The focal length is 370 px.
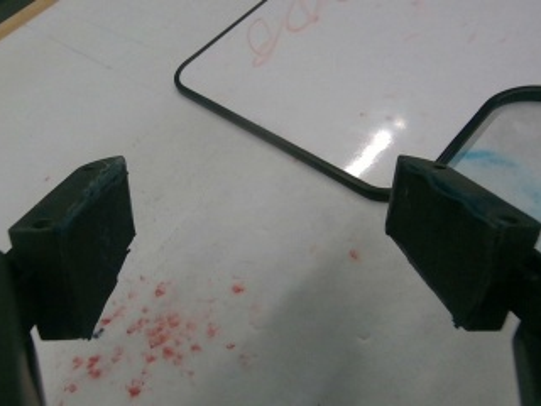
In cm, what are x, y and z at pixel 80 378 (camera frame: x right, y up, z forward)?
(-7.1, -6.5, 13.1)

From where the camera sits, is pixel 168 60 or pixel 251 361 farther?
pixel 168 60

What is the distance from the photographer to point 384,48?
19.6 cm

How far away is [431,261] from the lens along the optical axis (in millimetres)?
94

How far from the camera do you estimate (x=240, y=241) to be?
0.496ft

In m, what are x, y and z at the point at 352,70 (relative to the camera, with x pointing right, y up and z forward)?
(0.042, 0.068, 0.191)

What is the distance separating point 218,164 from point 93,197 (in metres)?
0.098

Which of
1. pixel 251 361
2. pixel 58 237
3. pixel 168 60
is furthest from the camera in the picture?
pixel 168 60

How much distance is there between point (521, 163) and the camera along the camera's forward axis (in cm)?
14.8

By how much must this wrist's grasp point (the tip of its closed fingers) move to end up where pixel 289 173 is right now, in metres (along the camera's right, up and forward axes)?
(0.012, 0.009, 0.058)

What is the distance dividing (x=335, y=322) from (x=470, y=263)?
5.8 centimetres

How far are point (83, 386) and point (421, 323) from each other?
0.397 ft

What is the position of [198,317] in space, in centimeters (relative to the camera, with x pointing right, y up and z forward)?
(-2.7, -4.3, 13.6)

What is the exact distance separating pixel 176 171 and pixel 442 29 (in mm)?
155

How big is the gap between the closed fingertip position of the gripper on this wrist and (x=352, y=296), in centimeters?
5.5

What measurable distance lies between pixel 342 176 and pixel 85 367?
0.126 metres

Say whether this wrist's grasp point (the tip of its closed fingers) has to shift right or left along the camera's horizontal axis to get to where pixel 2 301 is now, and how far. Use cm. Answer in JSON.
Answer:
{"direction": "left", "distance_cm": 4.0}

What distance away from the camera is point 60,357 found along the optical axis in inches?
5.37

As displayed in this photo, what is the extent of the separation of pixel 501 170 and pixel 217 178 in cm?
11.7

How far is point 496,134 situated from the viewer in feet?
0.516

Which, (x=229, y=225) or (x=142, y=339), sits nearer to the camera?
(x=142, y=339)

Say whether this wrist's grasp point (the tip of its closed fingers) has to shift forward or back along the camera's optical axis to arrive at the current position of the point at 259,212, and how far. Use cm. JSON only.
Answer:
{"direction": "forward", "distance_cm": 5.0}

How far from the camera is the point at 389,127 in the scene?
16.6 cm

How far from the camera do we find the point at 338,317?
0.128 meters

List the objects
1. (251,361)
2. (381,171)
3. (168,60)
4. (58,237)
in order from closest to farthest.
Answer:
(58,237)
(251,361)
(381,171)
(168,60)

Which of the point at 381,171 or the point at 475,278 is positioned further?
the point at 381,171

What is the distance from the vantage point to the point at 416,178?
3.89 inches
